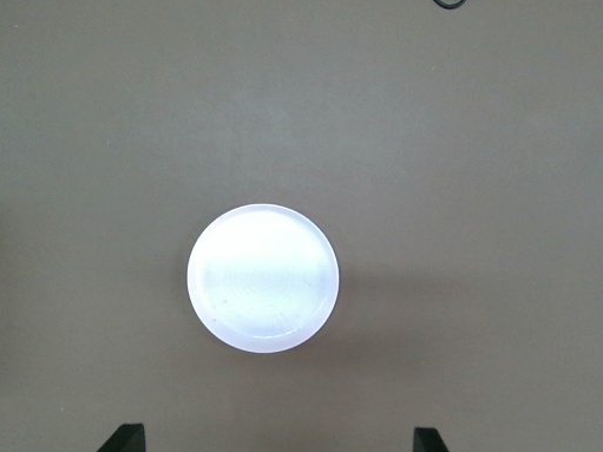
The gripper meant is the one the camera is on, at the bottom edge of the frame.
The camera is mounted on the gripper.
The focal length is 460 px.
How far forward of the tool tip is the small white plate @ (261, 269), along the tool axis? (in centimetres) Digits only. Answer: 40.3
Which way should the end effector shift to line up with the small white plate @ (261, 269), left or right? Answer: left
